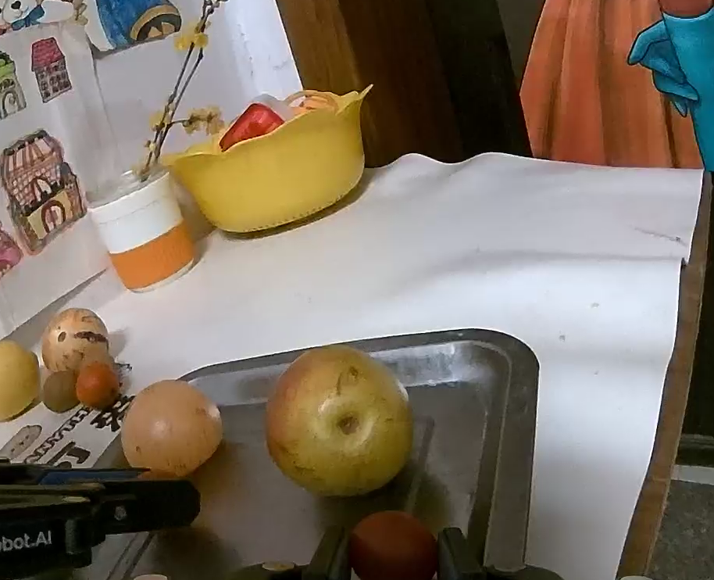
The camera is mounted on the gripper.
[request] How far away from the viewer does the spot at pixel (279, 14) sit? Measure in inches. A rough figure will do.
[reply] Approximately 26 inches.
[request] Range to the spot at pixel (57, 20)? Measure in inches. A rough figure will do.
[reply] Approximately 19 inches.
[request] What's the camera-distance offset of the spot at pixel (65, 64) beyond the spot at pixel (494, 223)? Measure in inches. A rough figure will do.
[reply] Approximately 3 inches.
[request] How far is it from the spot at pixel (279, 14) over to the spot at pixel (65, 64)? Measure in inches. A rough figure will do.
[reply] Approximately 10 inches.
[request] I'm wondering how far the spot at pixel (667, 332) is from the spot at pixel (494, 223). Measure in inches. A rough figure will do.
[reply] Approximately 8 inches.
